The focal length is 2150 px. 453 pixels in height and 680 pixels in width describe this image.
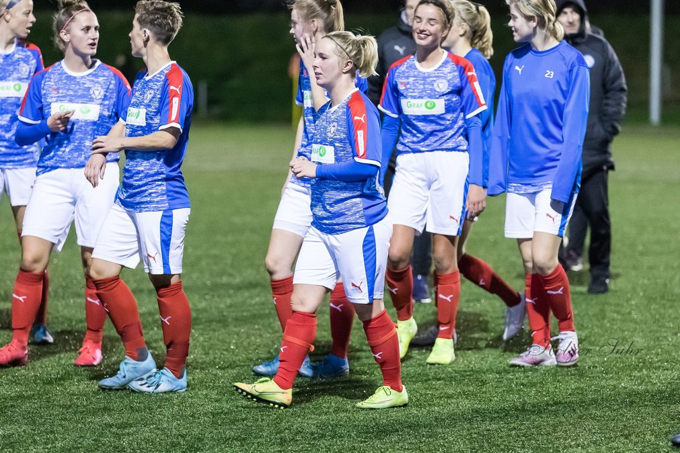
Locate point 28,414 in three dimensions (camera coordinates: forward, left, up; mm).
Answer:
(9725, 1405, -848)

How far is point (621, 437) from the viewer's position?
353 inches

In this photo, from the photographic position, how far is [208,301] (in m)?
15.4

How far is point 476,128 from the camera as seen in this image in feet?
37.6

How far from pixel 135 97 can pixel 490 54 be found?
10.9ft

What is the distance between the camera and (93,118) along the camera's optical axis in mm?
11154

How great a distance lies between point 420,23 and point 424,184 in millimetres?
1033

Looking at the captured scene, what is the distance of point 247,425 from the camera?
30.6 ft

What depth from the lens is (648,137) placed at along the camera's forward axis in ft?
156

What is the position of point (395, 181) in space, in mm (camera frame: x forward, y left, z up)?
(11698, -300, 247)

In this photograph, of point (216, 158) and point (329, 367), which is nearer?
point (329, 367)

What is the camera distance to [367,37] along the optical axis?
9.61 m

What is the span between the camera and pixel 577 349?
38.0 ft

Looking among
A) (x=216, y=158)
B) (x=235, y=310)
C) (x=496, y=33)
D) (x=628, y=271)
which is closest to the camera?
(x=235, y=310)

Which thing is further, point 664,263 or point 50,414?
point 664,263

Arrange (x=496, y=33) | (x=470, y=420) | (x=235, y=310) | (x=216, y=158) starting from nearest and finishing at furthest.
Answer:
(x=470, y=420) → (x=235, y=310) → (x=216, y=158) → (x=496, y=33)

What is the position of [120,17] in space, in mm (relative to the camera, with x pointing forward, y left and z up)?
(73914, 7541, 7183)

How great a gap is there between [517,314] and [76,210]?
3031 millimetres

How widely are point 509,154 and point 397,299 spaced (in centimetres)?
115

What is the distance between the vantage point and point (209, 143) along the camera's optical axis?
45.9 m

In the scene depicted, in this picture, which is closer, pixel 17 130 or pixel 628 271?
pixel 17 130

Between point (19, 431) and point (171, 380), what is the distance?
1331 millimetres

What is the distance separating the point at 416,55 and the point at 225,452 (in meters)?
3.58
